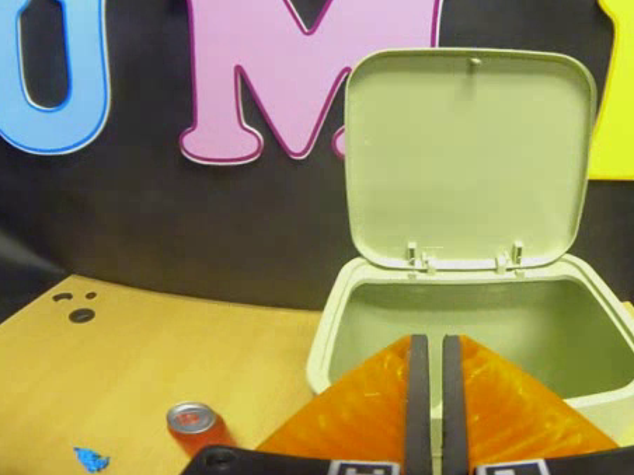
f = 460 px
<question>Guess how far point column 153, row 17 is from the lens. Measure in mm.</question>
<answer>471</answer>
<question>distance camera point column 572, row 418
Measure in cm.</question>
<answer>8.9</answer>
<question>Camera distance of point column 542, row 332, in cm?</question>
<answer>37.7</answer>
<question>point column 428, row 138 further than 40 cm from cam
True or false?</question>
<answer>False</answer>
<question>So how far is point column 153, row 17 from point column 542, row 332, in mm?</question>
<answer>585</answer>
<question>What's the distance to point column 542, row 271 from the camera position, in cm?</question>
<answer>33.2</answer>
